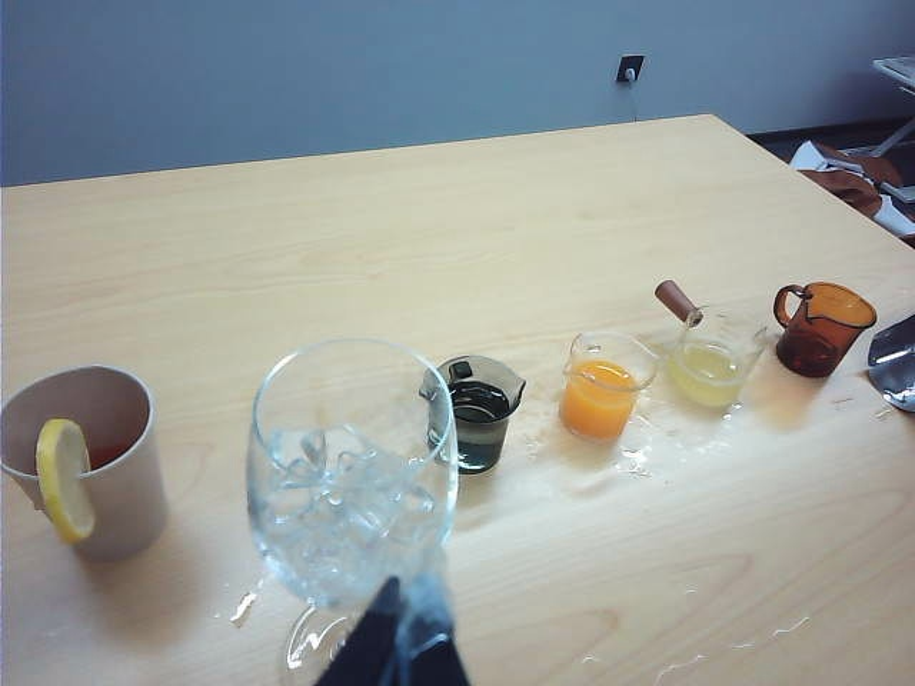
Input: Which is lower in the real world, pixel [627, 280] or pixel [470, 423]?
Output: Pixel [627, 280].
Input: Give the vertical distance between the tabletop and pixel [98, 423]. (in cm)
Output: Around 5.8 centimeters.
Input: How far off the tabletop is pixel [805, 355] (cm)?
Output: Around 2.1 centimeters.
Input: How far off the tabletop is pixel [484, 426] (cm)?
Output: Around 4.8 centimeters.
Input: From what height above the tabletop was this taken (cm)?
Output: Around 36.1 centimeters.
